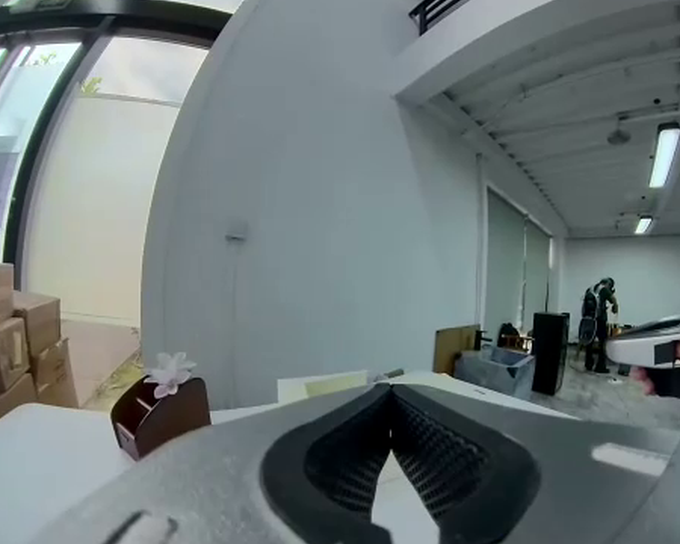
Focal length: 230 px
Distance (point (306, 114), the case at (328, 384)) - 1.259 m
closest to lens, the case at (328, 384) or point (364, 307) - the case at (328, 384)
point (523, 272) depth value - 2.760 m
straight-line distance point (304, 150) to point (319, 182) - 0.182 m
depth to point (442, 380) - 0.652 m
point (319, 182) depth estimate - 1.146 m
